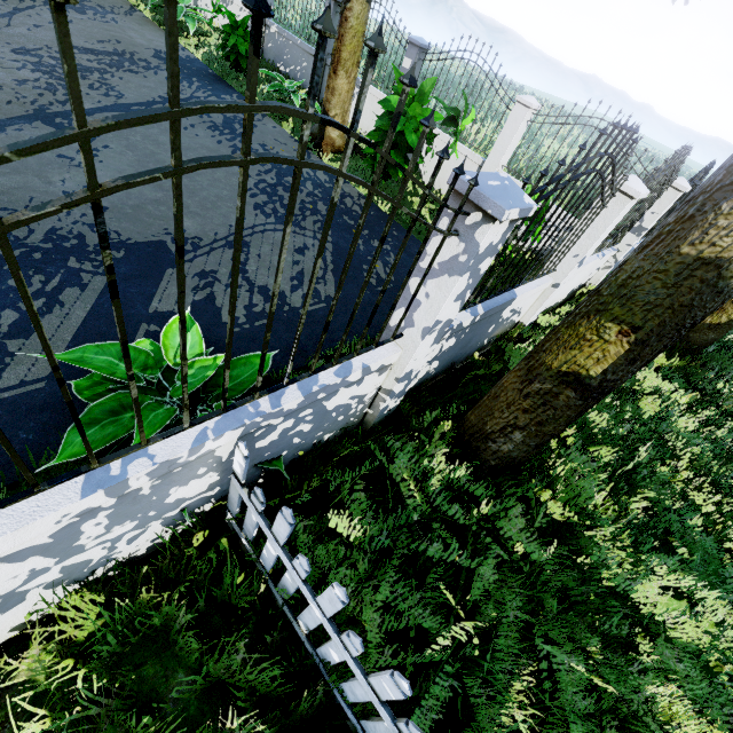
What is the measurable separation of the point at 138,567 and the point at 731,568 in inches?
217

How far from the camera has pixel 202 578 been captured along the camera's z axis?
263cm

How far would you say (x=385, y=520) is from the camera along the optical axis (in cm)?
310

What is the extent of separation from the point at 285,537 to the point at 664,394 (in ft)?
21.1

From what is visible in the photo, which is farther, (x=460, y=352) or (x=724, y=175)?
(x=460, y=352)

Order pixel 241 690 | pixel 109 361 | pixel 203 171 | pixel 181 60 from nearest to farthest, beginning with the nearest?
pixel 241 690 → pixel 109 361 → pixel 203 171 → pixel 181 60

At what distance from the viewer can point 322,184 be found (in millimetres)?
7703

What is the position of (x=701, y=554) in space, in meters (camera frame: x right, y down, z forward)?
(3.43, 1.93, 3.75)

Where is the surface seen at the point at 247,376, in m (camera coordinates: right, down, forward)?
(-1.04, 0.09, 3.22)

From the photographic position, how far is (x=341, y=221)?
689 cm

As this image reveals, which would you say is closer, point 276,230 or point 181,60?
point 276,230

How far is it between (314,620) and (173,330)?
2.49m

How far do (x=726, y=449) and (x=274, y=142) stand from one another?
10094 millimetres

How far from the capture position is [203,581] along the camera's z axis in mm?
2477

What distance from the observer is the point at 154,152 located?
20.7 ft

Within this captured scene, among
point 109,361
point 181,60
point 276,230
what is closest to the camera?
point 109,361

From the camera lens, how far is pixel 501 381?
3348 millimetres

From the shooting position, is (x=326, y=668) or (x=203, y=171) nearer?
(x=326, y=668)

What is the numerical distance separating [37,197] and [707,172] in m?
11.7

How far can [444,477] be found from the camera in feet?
11.3

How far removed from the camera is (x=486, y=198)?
2.11 metres

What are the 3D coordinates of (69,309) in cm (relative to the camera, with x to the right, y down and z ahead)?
(-300, -57, 370)

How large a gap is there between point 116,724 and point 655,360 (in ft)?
26.6
